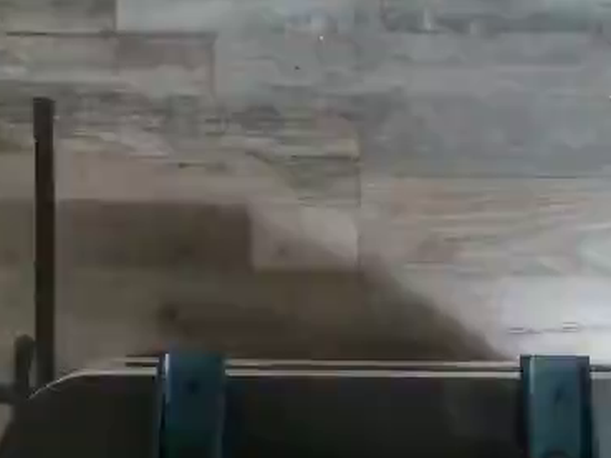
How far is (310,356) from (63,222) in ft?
0.917

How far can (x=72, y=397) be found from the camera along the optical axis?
0.625m

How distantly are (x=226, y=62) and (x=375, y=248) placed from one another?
9.34 inches

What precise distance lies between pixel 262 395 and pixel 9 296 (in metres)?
0.457

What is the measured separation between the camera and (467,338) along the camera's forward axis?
39.16 inches

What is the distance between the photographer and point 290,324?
99.4 cm

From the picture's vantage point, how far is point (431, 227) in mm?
992

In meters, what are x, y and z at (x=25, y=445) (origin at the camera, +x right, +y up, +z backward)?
(-0.175, -0.136, -0.626)

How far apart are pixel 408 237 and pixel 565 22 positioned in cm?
26.2

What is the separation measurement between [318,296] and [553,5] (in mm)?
369

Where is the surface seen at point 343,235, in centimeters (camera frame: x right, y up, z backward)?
(3.8, -0.7, -99.2)

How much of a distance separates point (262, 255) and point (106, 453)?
0.396m

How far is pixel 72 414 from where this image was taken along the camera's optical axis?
2.049 feet

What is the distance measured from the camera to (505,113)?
38.94 inches

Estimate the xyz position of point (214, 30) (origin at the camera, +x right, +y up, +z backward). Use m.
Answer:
(-0.090, 0.196, -0.986)

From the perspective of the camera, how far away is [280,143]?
98.9cm

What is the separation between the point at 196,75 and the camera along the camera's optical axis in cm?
98.7

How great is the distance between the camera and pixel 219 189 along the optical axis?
99.1 centimetres
